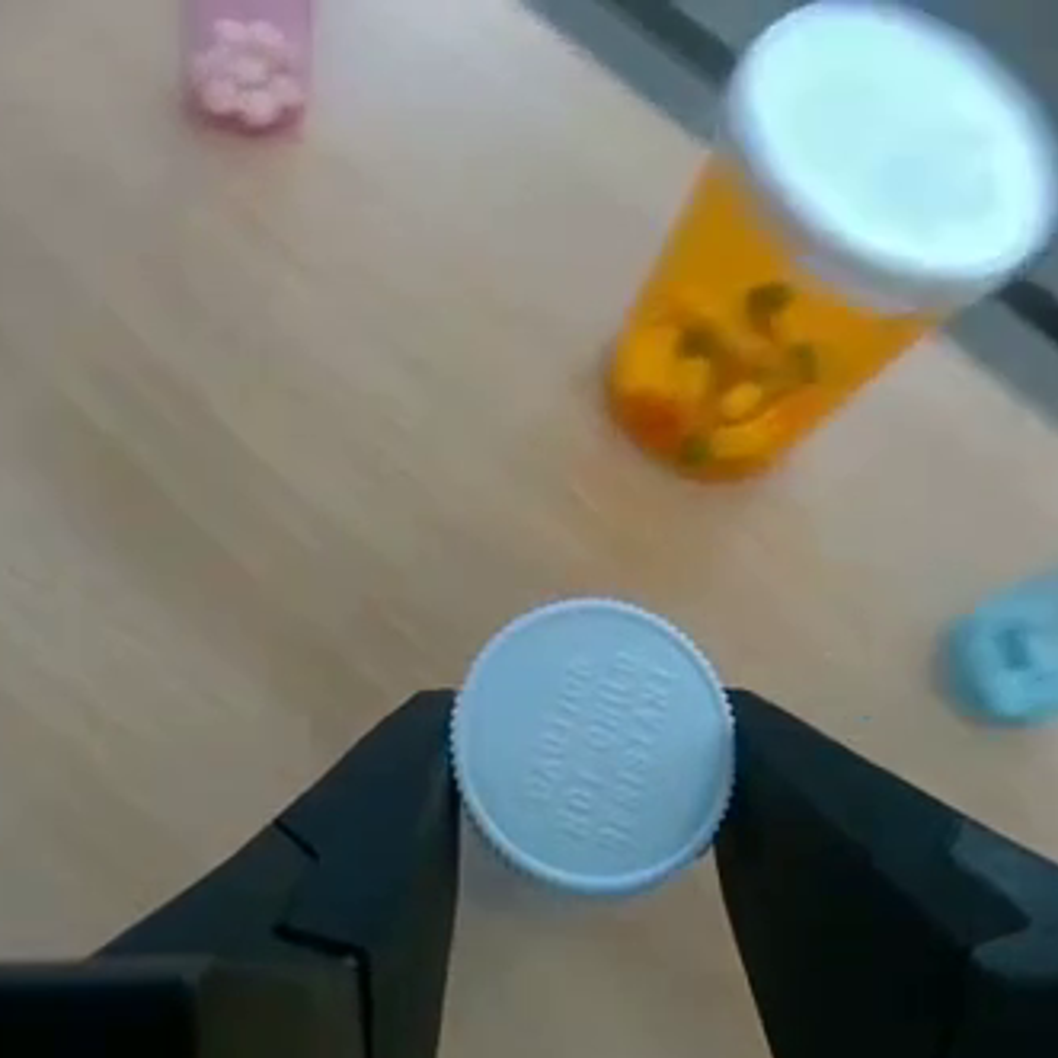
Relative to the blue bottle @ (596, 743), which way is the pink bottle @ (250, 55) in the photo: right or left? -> Left
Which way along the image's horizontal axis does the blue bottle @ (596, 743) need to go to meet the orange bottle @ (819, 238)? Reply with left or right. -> Right
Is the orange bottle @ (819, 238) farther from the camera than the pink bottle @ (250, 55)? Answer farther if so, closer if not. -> Closer
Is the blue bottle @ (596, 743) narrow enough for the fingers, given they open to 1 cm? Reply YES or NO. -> NO
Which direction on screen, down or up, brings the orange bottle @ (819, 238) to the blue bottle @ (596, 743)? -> Down
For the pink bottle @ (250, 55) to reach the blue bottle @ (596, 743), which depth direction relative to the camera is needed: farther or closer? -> Closer
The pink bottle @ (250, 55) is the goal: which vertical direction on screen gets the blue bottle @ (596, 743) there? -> Up
